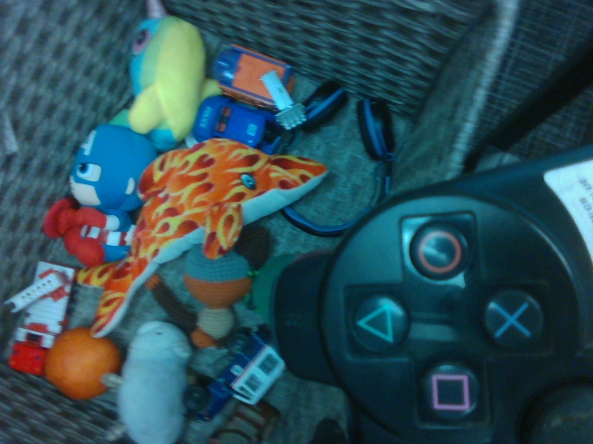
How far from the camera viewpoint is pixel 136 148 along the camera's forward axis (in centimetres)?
67.3

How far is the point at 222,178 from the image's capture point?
635 mm

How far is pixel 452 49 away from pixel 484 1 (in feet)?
0.256

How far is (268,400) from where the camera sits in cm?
68.6

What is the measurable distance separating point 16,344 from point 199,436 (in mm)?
240

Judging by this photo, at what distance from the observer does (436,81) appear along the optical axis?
55.0cm

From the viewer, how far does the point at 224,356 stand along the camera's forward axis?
70.2 cm

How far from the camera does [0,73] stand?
0.543m

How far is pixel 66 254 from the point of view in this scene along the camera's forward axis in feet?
2.430

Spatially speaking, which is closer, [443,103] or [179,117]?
[443,103]

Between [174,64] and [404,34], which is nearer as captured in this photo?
[404,34]

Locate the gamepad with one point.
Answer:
(453,311)

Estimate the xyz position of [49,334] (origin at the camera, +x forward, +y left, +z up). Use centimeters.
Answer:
(71.4, 28.9, -13.1)

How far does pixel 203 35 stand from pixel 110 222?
9.73 inches

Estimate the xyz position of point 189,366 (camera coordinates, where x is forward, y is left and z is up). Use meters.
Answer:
(0.706, 0.124, -0.168)

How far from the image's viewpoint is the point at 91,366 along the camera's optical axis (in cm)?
67.2

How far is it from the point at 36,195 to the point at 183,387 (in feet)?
0.868
